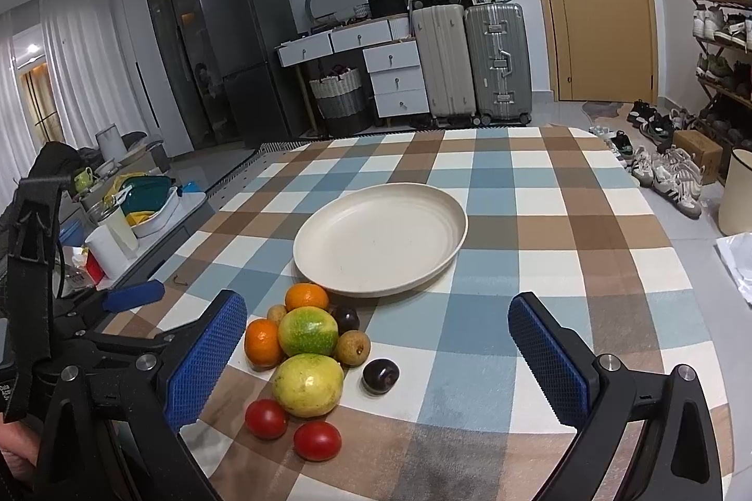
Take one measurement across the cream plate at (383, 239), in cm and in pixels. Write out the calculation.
Real span ≈ 20.5 cm
Edges: (296, 266), (466, 215)
Span in pixels = sqrt((466 - 296)^2 + (266 - 215)^2) = 177 px
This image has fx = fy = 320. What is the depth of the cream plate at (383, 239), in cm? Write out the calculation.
Distance from the camera = focal length * real span / span in pixels = 320 * 20.5 / 177 = 37.1 cm
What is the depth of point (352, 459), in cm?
17.7
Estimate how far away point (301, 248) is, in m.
0.376
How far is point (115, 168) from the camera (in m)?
1.233
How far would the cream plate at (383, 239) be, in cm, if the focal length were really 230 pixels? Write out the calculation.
Distance from the camera = focal length * real span / span in pixels = 230 * 20.5 / 177 = 26.6 cm
